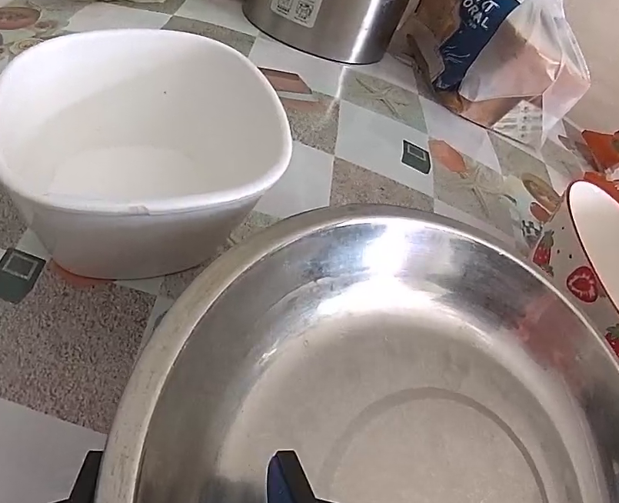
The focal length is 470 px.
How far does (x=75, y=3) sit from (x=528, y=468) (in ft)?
1.318

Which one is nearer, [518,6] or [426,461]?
[426,461]

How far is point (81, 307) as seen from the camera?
16.4 centimetres

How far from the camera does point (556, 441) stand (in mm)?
171

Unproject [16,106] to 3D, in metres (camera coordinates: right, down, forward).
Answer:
(-0.106, -0.061, 0.149)

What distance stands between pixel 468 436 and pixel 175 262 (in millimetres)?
128

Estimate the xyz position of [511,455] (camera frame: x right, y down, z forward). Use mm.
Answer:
(84, 73, 161)

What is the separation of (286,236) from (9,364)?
10.9 centimetres

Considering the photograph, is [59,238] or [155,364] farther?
[59,238]

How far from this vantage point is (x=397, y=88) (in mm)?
349

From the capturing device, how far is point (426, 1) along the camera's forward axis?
361mm

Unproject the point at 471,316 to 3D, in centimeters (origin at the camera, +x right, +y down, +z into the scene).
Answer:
(6.9, 2.4, 19.0)

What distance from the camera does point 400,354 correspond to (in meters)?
0.169

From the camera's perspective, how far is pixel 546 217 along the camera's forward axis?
326mm

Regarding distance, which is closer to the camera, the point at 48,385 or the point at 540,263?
the point at 48,385

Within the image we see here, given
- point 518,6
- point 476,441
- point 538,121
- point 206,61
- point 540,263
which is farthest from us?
point 538,121

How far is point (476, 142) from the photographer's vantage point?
0.343 m

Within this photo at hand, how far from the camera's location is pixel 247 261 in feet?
0.433

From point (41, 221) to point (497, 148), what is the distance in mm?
335

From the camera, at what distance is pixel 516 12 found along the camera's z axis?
0.288 m

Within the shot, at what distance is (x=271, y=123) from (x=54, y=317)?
11.1 cm

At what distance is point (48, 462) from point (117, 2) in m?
0.331

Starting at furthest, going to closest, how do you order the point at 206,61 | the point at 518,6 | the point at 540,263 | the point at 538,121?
the point at 538,121, the point at 518,6, the point at 540,263, the point at 206,61
